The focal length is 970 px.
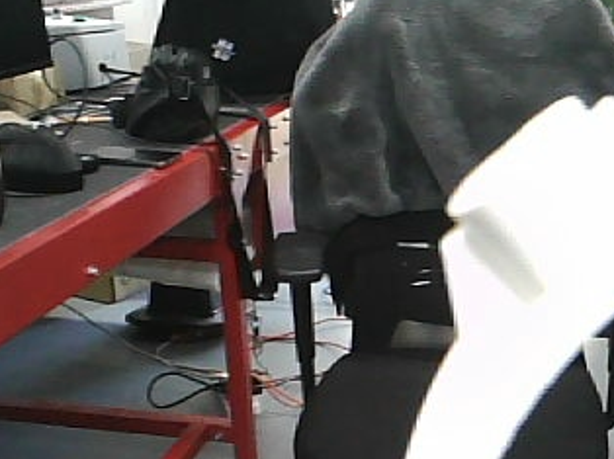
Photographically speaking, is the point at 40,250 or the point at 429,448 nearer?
the point at 429,448

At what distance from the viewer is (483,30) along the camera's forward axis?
1.67 meters

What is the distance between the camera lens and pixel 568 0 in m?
1.63

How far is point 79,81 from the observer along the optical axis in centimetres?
233.0

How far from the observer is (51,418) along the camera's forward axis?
2.23 m

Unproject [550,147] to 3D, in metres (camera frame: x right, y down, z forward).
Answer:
(0.029, -0.010, 0.114)

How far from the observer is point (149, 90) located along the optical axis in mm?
1843

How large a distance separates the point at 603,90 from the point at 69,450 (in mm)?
1493

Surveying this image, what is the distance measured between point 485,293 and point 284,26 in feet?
6.72

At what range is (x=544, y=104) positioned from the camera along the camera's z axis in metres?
1.64

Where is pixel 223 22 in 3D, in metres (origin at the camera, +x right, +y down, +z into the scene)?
(-0.172, -0.440, 2.131)

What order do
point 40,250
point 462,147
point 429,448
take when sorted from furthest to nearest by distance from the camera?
1. point 462,147
2. point 40,250
3. point 429,448

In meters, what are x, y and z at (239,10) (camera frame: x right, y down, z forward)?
(-0.138, -0.461, 2.110)

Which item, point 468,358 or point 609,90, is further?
point 609,90

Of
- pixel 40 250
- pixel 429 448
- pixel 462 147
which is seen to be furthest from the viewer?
pixel 462 147

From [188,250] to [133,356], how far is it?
88.8cm

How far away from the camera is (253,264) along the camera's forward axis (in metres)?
1.98

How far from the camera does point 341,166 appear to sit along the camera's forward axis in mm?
1725

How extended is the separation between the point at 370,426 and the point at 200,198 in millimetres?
550

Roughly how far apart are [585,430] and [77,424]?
1232mm

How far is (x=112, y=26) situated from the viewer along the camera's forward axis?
8.035 feet

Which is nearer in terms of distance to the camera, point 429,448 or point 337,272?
point 429,448

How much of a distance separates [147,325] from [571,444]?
5.681 ft
